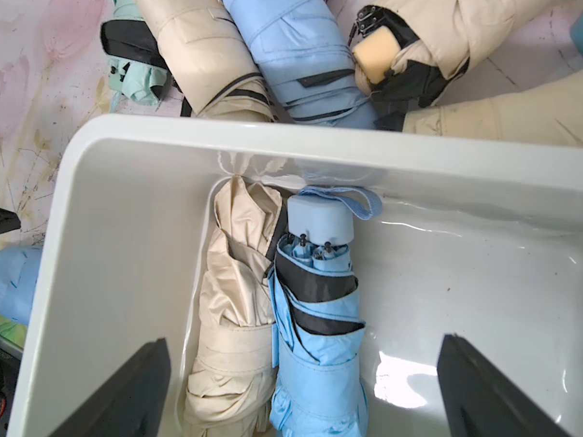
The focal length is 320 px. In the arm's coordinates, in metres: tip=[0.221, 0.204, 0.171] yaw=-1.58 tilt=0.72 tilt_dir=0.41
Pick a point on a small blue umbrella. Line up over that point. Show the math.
Small blue umbrella: pixel (319, 417)
Spot straight below the gripper: (362, 298)
Gap right in the image ~ -0.024 m
Gap up in the image ~ -0.061 m
Image right, in the arm's axes = (cos(yaw), sin(yaw)) = (cos(-1.58), sin(-1.58)) = (-0.009, -1.000)
Image up, in the arm's axes = (-sin(yaw), cos(yaw)) = (1.000, -0.009)
Move = gap right * image right + gap up * image up = -0.024 * (-0.009, -1.000) + (-0.061) * (1.000, -0.009) = (-0.061, 0.025) m
New position = tip + move = (0.221, 0.204) + (-0.061, 0.025) = (0.160, 0.229) m
Distance to move = sqrt((-0.061)**2 + 0.025**2) = 0.066 m
Lined up to begin with (within 0.02 m)? 0.066 >= 0.02, so no
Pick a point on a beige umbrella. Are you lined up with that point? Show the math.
Beige umbrella: pixel (203, 49)
Spot straight below the gripper: (362, 298)
Gap right in the image ~ -0.099 m
Gap up in the image ~ 0.150 m
Image right, in the arm's axes = (cos(yaw), sin(yaw)) = (cos(-1.58), sin(-1.58)) = (-0.009, -1.000)
Image up, in the arm's axes = (-sin(yaw), cos(yaw)) = (1.000, -0.009)
Move = gap right * image right + gap up * image up = -0.099 * (-0.009, -1.000) + 0.150 * (1.000, -0.009) = (0.151, 0.098) m
New position = tip + move = (0.221, 0.204) + (0.151, 0.098) = (0.372, 0.302) m
Distance to move = sqrt(0.151**2 + 0.098**2) = 0.180 m
Lined up (within 0.02 m)? 0.180 >= 0.02, so no
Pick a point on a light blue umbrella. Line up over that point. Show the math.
Light blue umbrella: pixel (274, 1)
Spot straight below the gripper: (362, 298)
Gap right in the image ~ -0.051 m
Gap up in the image ~ 0.179 m
Image right, in the arm's axes = (cos(yaw), sin(yaw)) = (cos(-1.58), sin(-1.58)) = (-0.009, -1.000)
Image up, in the arm's axes = (-sin(yaw), cos(yaw)) = (1.000, -0.009)
Move = gap right * image right + gap up * image up = -0.051 * (-0.009, -1.000) + 0.179 * (1.000, -0.009) = (0.179, 0.049) m
New position = tip + move = (0.221, 0.204) + (0.179, 0.049) = (0.400, 0.253) m
Distance to move = sqrt(0.179**2 + 0.049**2) = 0.186 m
Lined up to begin with (within 0.02 m)? 0.186 >= 0.02, so no
